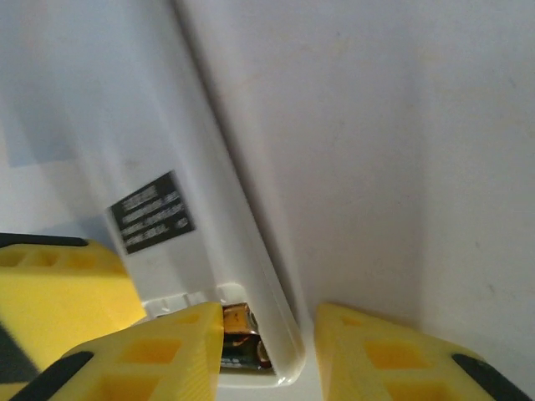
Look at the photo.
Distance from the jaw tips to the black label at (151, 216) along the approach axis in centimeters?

1.7 cm

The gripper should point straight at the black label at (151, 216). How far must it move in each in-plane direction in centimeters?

3.6 cm to the left, 2.3 cm up

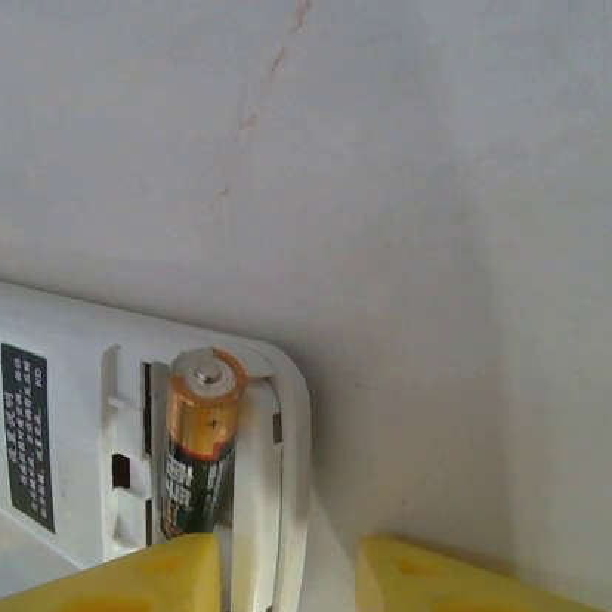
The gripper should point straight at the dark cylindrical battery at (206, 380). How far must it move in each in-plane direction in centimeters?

1.1 cm to the left, 3.4 cm up

